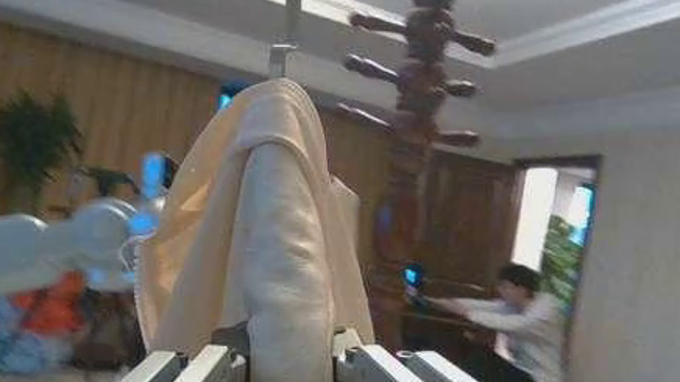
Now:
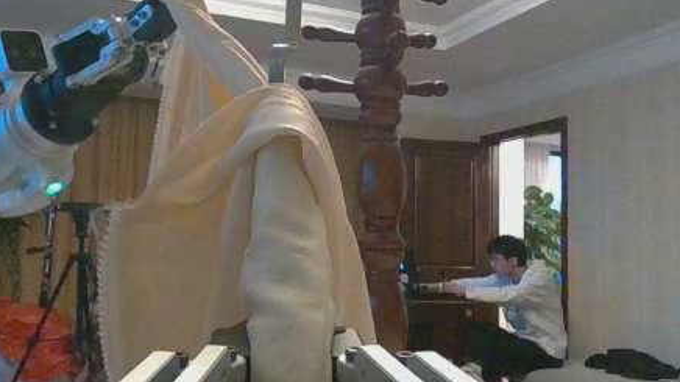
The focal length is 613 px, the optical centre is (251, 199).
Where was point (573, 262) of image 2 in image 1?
[583, 300]
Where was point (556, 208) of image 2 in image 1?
[576, 241]
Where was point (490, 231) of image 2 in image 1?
[504, 256]
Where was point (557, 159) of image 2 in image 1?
[587, 192]
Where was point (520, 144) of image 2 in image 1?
[550, 172]
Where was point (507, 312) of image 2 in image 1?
[507, 340]
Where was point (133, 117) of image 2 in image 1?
[170, 86]
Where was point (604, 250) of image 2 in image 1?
[616, 294]
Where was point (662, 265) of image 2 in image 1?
[672, 320]
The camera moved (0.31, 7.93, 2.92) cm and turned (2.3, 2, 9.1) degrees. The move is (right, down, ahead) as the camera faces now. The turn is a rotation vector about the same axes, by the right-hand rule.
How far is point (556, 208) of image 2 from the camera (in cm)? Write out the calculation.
In image 1: (576, 241)
Lens distortion: small
Without the rotation = (576, 241) rotated by (-2.3, -2, -9.1) degrees = (554, 215)
Disparity in y = 215 - 208 = 7 px, too small to triangulate
Estimated depth ≈ 465.6 cm
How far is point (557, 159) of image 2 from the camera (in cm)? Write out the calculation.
In image 1: (587, 192)
Lens distortion: small
Without the rotation = (587, 192) rotated by (-2.3, -2, -9.1) degrees = (556, 166)
Disparity in y = 166 - 159 = 7 px, too small to triangulate
Estimated depth ≈ 463.6 cm
